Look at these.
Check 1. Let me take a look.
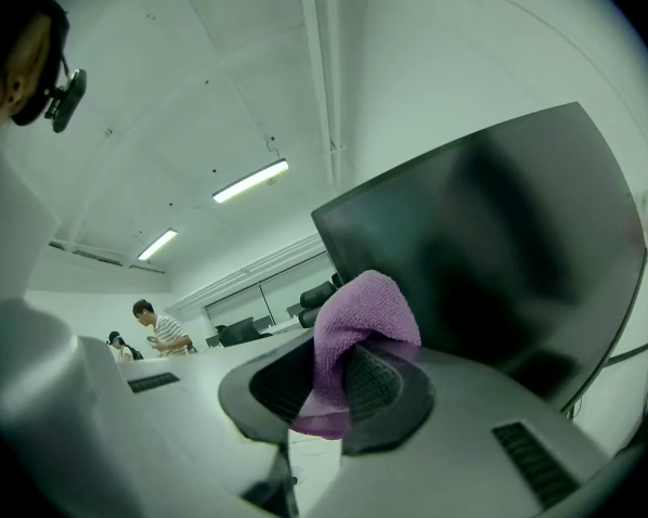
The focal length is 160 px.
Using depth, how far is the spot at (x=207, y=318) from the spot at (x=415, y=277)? 5.14m.
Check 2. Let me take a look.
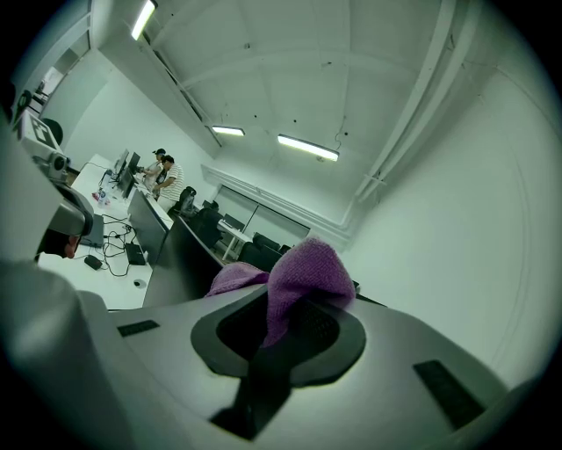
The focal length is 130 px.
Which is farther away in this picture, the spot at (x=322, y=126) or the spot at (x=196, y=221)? The spot at (x=322, y=126).
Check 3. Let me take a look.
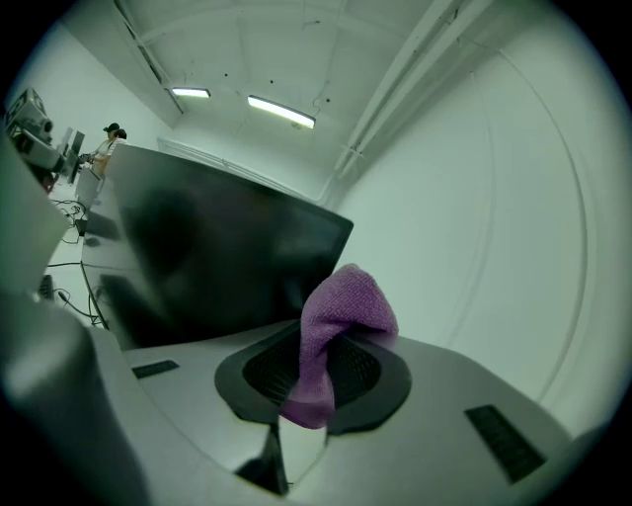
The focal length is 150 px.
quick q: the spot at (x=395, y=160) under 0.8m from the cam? No.
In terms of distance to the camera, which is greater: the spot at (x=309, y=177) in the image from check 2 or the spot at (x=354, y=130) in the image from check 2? The spot at (x=309, y=177) in the image from check 2.
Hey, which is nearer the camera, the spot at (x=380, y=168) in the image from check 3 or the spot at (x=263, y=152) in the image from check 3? The spot at (x=380, y=168) in the image from check 3.
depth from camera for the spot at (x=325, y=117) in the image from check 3 2.17m.
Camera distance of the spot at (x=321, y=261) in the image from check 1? 3.71m.
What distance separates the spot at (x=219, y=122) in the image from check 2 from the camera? 3.60m.
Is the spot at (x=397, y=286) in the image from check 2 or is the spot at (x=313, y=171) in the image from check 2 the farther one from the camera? The spot at (x=313, y=171) in the image from check 2.
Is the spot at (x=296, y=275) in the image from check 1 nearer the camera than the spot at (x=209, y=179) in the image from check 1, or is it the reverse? The spot at (x=209, y=179) in the image from check 1.
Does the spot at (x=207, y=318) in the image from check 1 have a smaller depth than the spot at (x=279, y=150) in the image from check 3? No.
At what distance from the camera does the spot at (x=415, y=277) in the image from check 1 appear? 0.10m.
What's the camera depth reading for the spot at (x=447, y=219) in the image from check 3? 0.52m.
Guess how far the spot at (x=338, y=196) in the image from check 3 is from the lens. 3.44m.
